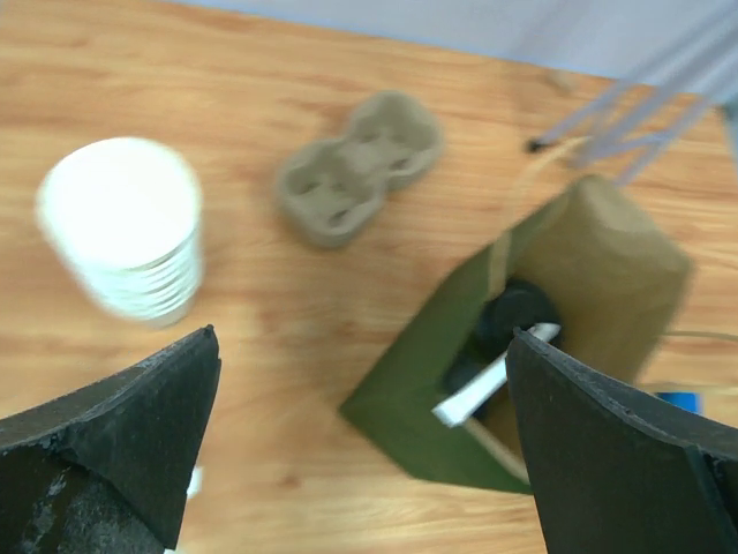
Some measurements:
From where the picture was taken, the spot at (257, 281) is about 56 cm away.
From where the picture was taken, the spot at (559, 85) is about 78 cm away.
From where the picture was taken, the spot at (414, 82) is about 71 cm away.
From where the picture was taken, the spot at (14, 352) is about 47 cm away.
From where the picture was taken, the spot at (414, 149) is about 62 cm away.
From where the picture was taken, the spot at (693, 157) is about 82 cm away.
